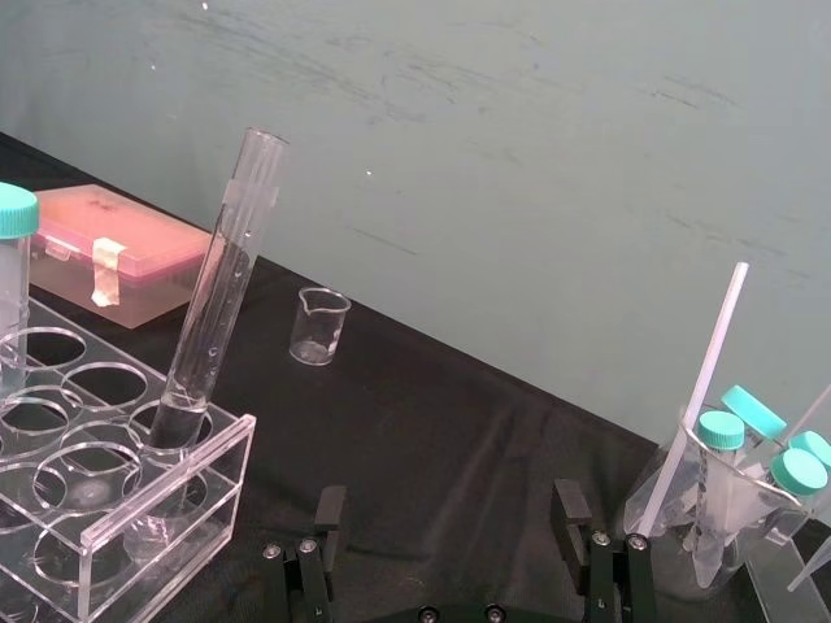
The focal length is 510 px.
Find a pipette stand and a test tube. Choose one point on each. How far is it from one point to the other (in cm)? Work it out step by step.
Pipette stand: pixel (111, 519), depth ≈ 15.5 cm
Test tube: pixel (249, 200), depth ≈ 18.7 cm
Gap across the image ≈ 11.0 cm
Depth gap = 18.7 − 15.5 = 3.2 cm
Total distance = √(gap across the image² + depth gap²) = √(11.0² + 3.2²) = 11.5 cm
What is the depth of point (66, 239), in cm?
34.0
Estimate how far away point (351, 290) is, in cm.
83.7
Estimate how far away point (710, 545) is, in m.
0.30
